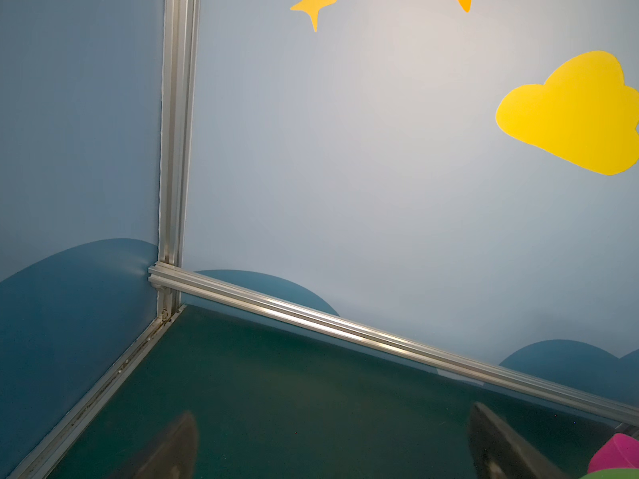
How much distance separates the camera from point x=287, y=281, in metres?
Approximately 0.552 m.
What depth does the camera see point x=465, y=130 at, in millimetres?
Maybe 433 mm.
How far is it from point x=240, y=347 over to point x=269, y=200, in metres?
About 0.269 m.
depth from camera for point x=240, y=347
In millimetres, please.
It's about 516 mm away.
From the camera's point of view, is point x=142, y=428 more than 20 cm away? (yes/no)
yes
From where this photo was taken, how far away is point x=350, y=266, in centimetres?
Maybe 53.0 cm.
